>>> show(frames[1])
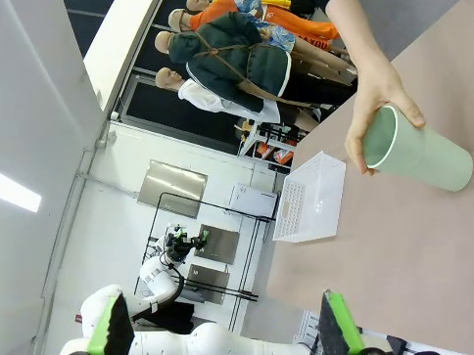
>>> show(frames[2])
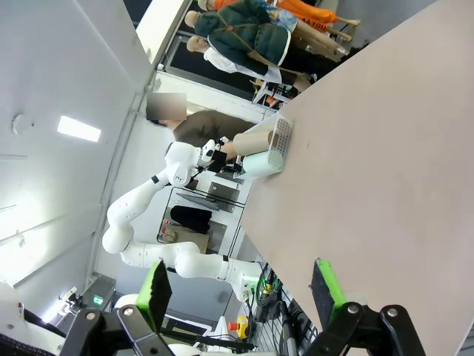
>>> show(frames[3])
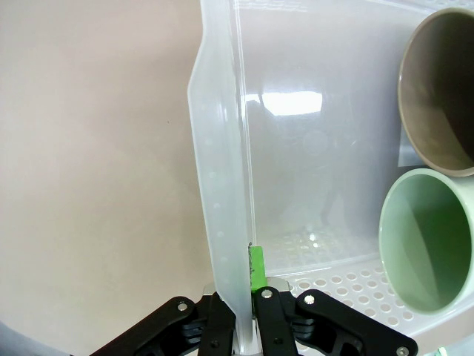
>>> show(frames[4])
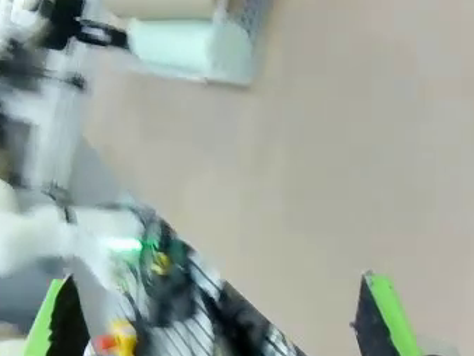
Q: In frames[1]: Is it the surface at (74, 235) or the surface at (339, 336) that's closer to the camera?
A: The surface at (339, 336), it seems.
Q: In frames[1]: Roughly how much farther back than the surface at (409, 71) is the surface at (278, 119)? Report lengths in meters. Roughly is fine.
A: 2.0 m farther.
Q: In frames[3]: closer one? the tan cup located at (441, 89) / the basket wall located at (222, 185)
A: the basket wall
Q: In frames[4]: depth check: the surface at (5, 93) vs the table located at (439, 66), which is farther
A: the surface at (5, 93)
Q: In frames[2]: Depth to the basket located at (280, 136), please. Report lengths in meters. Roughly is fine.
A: Somewhere near 0.9 m.
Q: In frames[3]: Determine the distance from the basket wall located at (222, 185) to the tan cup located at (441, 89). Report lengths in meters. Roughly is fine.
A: roughly 0.2 m
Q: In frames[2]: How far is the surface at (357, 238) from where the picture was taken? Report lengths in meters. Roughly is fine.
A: About 0.4 m from the camera.
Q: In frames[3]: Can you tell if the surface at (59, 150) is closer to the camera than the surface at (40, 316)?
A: Yes
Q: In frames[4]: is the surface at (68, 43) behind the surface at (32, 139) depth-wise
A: No
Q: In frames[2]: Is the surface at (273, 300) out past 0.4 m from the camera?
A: Yes
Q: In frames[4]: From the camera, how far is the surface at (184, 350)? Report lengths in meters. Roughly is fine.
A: Maybe 0.9 m.
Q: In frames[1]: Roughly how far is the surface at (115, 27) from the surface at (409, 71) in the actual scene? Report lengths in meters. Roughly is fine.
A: Best guess: 4.3 m.
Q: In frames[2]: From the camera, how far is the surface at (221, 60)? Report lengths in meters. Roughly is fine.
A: 2.3 m or so.
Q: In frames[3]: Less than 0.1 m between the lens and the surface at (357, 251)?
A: No
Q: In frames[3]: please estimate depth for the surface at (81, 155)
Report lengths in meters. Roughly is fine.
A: Roughly 0.2 m from the viewpoint.
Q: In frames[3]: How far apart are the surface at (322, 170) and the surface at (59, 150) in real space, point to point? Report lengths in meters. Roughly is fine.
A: Approximately 0.2 m.
